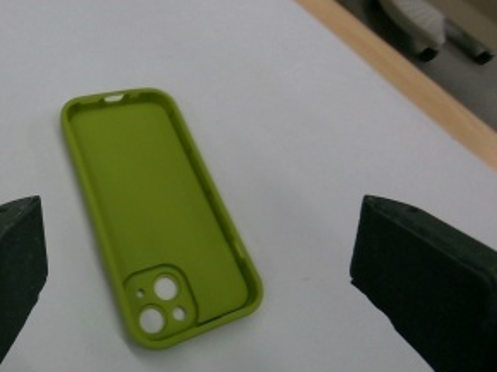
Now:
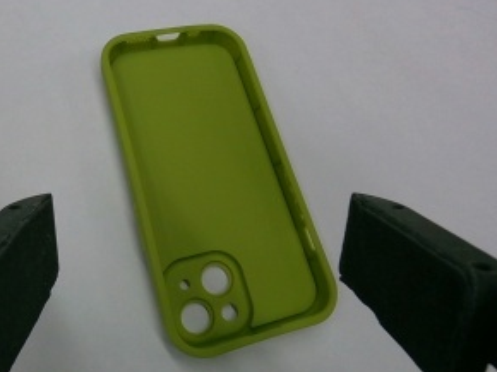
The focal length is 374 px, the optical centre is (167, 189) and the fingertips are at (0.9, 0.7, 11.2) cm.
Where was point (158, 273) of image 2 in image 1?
[119, 284]
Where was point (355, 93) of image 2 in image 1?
[266, 137]
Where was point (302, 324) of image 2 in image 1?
[237, 316]
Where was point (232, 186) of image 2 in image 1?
[173, 212]
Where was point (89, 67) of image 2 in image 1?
[51, 124]
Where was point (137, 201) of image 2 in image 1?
[97, 228]
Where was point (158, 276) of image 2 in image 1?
[118, 287]
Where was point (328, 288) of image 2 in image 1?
[256, 287]
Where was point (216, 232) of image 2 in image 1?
[164, 249]
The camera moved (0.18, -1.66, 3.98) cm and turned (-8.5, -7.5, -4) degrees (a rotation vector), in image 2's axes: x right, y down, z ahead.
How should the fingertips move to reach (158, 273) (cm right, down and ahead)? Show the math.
In image 1: (119, 284)
Lens distortion: small
Without the rotation = (119, 284) rotated by (8.5, 7.5, 4) degrees = (164, 224)
Parallax in y = 224 - 273 = -49 px
Pixels from centre = 224 - 189 = 35 px
Depth = (focal length * move down - pixels from centre * move ahead) / parallax = (374 * (-1.66) - 35 * 3.98) / (-49) = (-620.84 - 139.3) / (-49) = -760.14 / (-49) = 15.5 cm
Right of the camera = (x - centre x) * depth / focal length = (158 - 167) * 15.5 / 374 = -0.4 cm
Down from the camera = (y - centre y) * depth / focal length = (273 - 189) * 15.5 / 374 = 3.5 cm
Offset = (right, down, depth) - fingertips = (-0.4, 3.5, 15.5) - (0.9, 0.7, 11.2) = (-1.3, 2.8, 4.3) cm
Is that point where the fingertips would close? no
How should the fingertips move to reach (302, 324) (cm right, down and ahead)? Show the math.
In image 1: (237, 316)
Lens distortion: small
Without the rotation = (237, 316) rotated by (8.5, 7.5, 4) degrees = (278, 266)
Parallax in y = 266 - 324 = -58 px
Pixels from centre = 266 - 189 = 77 px
Depth = (focal length * move down - pixels from centre * move ahead) / parallax = (374 * (-1.66) - 77 * 3.98) / (-58) = (-620.84 - 306.46) / (-58) = -927.3 / (-58) = 16.0 cm
Right of the camera = (x - centre x) * depth / focal length = (302 - 167) * 16.0 / 374 = 5.8 cm
Down from the camera = (y - centre y) * depth / focal length = (324 - 189) * 16.0 / 374 = 5.8 cm
Offset = (right, down, depth) - fingertips = (5.8, 5.8, 16.0) - (0.9, 0.7, 11.2) = (4.9, 5.1, 4.8) cm
Is that point where the fingertips would close? no
